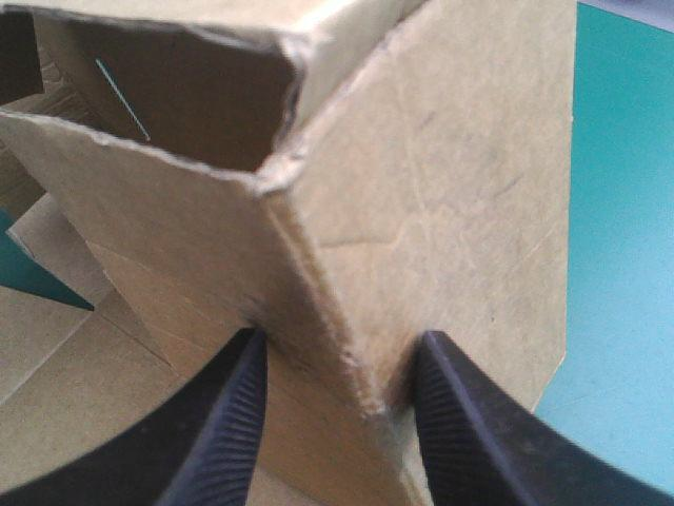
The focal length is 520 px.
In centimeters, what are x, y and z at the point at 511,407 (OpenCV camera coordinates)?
(2.9, 2.9, 8.6)

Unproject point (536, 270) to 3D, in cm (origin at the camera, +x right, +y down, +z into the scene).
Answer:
(6.7, 1.4, 17.5)

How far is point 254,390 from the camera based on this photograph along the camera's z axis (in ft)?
0.341

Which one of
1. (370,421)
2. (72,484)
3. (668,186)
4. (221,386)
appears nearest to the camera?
(72,484)

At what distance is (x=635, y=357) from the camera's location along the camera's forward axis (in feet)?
0.914

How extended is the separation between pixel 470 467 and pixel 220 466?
1.50 inches

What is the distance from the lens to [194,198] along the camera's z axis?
0.092 m

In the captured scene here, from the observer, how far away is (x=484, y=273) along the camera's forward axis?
141 mm

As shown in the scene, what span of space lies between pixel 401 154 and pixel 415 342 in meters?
0.048

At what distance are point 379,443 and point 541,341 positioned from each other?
111 millimetres

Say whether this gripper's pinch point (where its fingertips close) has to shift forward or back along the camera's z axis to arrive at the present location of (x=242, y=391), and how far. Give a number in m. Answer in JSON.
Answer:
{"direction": "back", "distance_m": 0.027}

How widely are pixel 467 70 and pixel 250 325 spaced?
0.243 ft

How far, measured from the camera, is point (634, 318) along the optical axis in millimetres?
293

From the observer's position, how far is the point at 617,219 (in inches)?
13.21

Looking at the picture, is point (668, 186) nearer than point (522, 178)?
No

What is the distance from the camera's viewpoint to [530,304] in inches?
7.14

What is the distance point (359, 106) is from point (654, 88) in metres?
0.412

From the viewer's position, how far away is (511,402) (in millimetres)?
88

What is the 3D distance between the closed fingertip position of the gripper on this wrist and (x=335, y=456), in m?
0.060

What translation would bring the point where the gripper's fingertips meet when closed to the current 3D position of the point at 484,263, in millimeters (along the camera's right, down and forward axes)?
(38, -23, 17)

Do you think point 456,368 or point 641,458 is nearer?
point 456,368

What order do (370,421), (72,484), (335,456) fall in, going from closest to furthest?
(72,484), (370,421), (335,456)

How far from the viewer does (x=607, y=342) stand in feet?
0.940

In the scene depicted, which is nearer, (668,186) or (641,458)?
(641,458)

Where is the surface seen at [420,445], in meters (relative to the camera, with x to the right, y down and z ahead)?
(0.018, 0.047, 0.114)

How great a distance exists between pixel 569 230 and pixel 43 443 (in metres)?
0.341

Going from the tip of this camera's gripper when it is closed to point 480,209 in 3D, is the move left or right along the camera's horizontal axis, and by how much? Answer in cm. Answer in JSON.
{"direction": "right", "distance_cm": 3.4}
